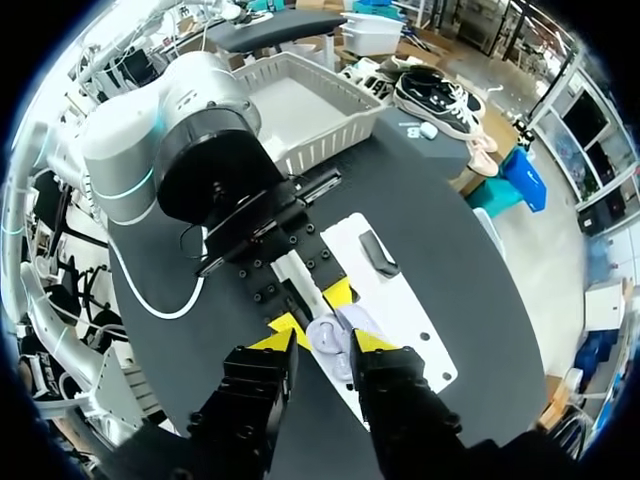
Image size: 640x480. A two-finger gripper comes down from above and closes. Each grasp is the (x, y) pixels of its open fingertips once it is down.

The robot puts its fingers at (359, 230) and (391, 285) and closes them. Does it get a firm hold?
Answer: Yes

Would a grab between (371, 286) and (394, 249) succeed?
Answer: Yes

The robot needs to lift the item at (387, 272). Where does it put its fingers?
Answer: [[363, 266], [388, 249]]

